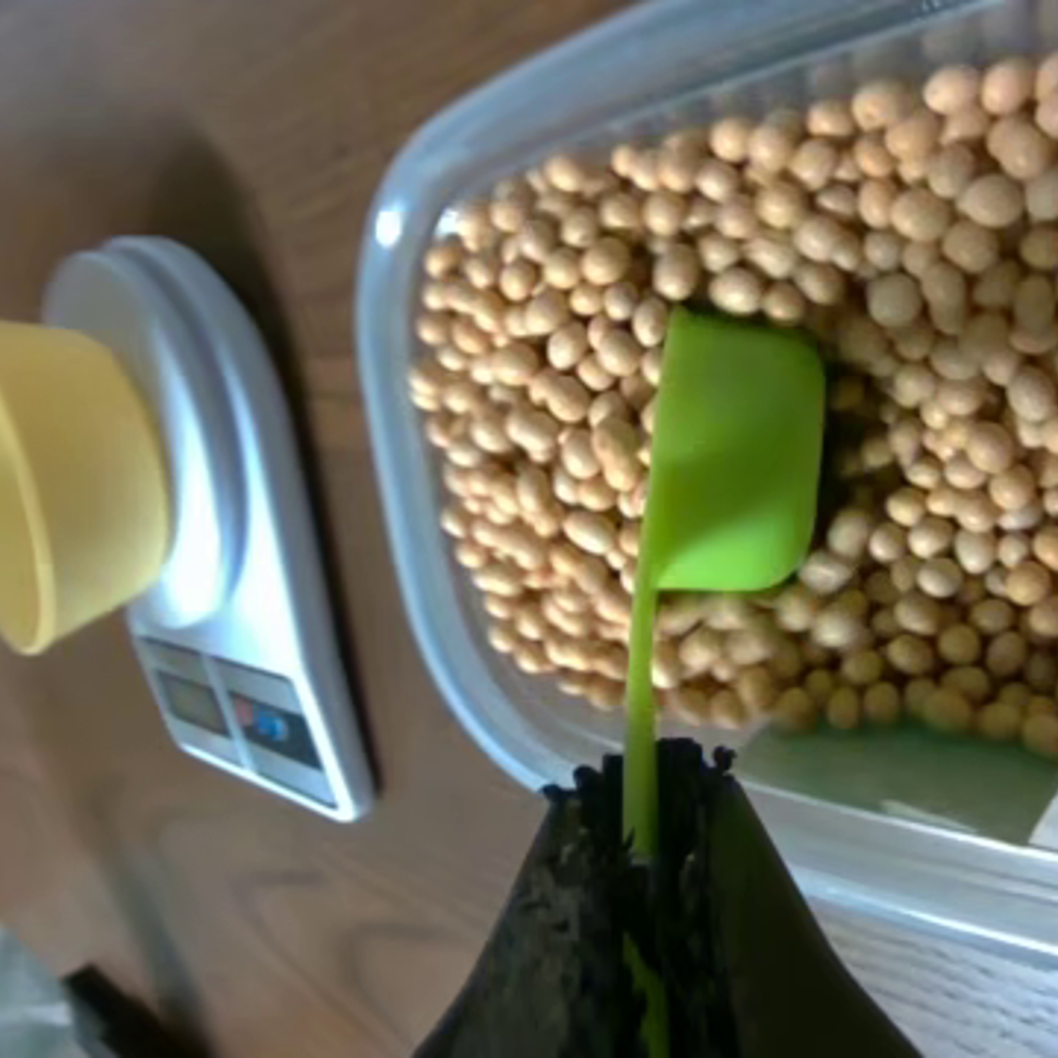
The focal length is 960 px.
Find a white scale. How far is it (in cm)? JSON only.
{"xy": [233, 627], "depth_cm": 35.8}
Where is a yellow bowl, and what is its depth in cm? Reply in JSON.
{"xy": [45, 454], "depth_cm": 28.9}
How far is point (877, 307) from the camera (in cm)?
13.3
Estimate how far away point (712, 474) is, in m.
0.13
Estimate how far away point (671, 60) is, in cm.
12.3
